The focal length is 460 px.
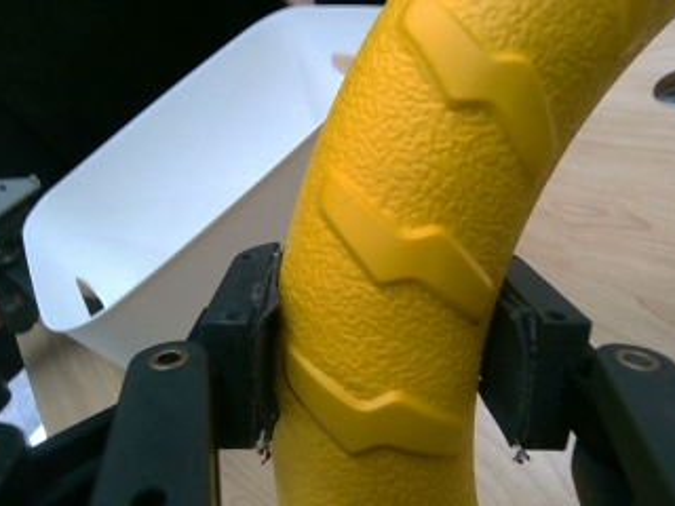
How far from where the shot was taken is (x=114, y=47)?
1.22 meters

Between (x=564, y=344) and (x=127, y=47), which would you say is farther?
(x=127, y=47)

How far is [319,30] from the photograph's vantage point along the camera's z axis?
34.7 centimetres

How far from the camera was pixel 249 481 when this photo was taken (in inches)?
11.25

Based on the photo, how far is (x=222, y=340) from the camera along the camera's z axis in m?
0.07

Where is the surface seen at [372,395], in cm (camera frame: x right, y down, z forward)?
(0.5, 2.0, 6.6)

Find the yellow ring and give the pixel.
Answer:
(416, 243)

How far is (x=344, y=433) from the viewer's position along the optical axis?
6.7 centimetres

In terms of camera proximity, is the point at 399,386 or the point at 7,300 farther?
the point at 7,300

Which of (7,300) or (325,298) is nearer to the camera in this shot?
(325,298)

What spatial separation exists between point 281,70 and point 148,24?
3.605 ft

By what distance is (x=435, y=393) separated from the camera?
6.6cm

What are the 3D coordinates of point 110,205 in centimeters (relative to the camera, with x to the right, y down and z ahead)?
(-17.9, -3.7, 35.9)

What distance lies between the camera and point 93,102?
49.25 inches

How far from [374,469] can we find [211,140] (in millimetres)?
353

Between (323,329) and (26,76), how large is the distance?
1.40 m

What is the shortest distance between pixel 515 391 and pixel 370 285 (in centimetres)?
3.0

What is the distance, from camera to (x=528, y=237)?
1.016 ft
